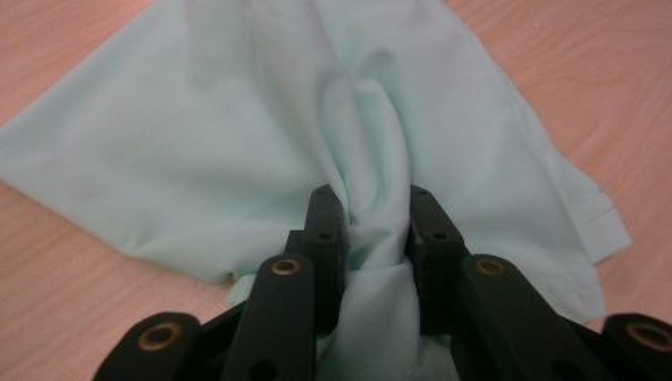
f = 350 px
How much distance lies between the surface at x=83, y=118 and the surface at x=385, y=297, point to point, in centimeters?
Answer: around 9.9 centimeters
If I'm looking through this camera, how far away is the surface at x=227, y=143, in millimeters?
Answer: around 99 millimeters
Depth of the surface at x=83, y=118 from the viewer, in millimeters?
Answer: around 100 millimeters
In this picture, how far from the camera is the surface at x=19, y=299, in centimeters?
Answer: around 10.4 centimeters
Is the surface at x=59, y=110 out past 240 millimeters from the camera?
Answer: nope
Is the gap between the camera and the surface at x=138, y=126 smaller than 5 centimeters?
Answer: nope
